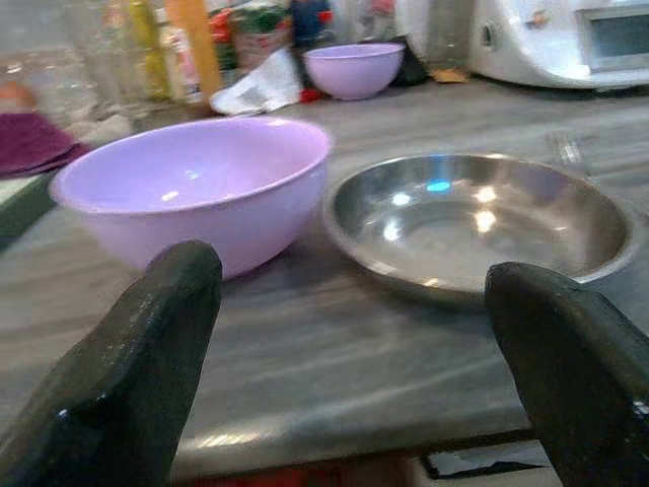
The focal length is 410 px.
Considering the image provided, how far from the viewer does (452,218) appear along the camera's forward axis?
258 mm

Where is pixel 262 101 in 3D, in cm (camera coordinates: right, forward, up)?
(-9.3, 57.3, 19.6)

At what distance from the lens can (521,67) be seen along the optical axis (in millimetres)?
523

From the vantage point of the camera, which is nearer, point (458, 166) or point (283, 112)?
point (458, 166)

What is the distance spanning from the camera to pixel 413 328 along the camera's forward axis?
0.617 feet

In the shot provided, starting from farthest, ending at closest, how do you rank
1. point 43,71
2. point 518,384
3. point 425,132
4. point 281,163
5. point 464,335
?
point 43,71 > point 425,132 > point 281,163 > point 464,335 > point 518,384

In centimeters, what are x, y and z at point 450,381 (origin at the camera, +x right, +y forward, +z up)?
(4.8, 16.2, -5.5)

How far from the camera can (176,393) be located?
74 mm

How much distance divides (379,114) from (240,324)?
38.9 centimetres

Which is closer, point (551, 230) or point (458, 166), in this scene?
point (551, 230)

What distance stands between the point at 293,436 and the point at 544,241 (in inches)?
6.70

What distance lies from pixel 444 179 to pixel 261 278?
5.55 inches

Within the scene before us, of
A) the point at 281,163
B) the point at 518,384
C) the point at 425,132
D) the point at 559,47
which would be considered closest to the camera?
the point at 518,384

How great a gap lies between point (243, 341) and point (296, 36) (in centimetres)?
58.5

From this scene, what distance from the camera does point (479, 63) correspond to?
636 mm

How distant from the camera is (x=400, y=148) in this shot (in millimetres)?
395

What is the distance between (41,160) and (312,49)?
0.428 m

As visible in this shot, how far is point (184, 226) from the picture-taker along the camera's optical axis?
0.171 m

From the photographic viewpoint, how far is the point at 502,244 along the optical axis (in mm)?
235

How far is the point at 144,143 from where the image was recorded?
264 mm

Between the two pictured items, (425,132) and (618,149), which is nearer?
(618,149)

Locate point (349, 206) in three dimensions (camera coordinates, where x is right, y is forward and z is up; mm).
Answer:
(12, 246, 21)

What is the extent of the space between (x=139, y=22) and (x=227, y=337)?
2.026 ft
